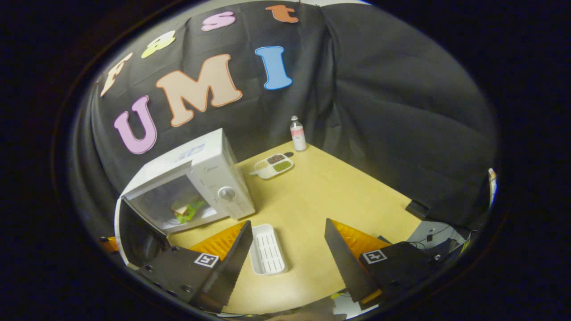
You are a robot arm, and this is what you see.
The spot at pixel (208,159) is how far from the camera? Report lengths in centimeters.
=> 28.0 cm
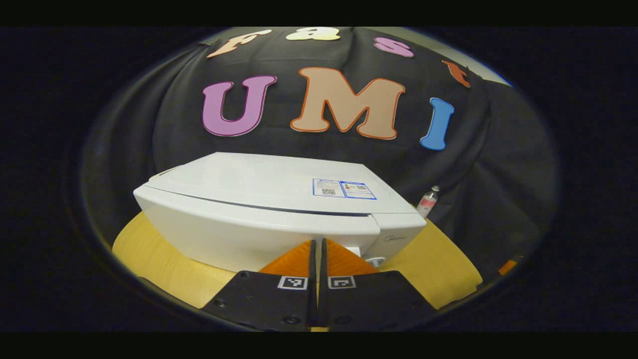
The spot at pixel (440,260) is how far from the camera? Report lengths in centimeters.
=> 32.4 cm
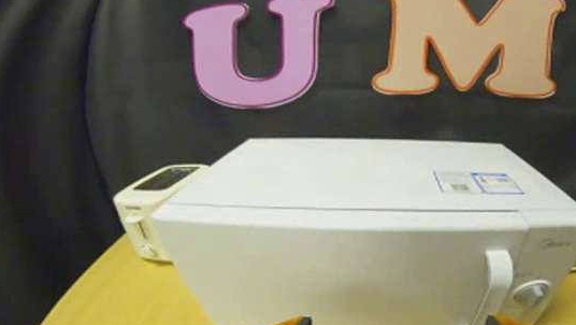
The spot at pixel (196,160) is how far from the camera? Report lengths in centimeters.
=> 78.1 cm
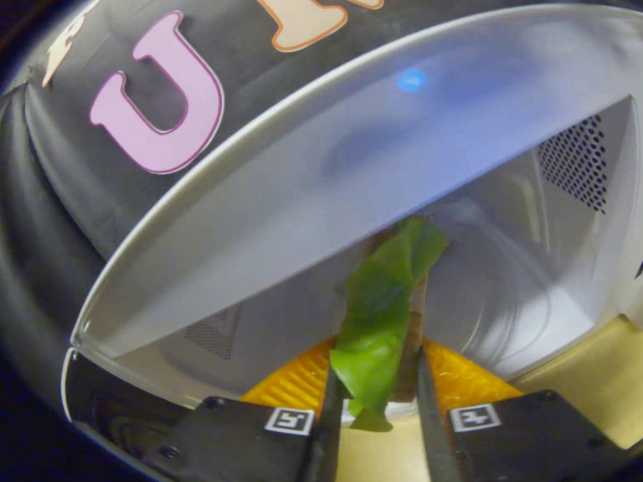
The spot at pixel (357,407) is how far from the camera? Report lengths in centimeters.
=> 10.0 cm
